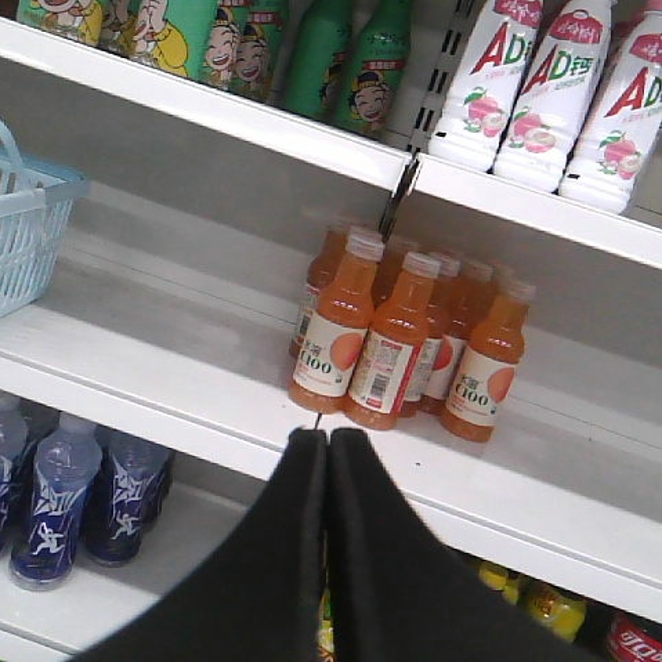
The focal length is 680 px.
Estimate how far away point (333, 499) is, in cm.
9.5
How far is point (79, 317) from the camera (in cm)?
79.3
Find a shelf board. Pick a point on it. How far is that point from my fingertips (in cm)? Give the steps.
Where the fingertips would meet: at (328, 480), depth ≈ 12.0 cm
Shelf board: at (257, 123), depth ≈ 56.6 cm
Ahead = object depth − fingertip depth = 56.6 − 12.0 = 44.6 cm
Right of the fingertips ≈ -5.8 cm
Down from the fingertips ≈ -18.4 cm
Total distance = √(ahead² + right² + down²) = √(44.6² + (-5.8)² + (-18.4)²) = 48.6 cm
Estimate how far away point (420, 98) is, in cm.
87.4
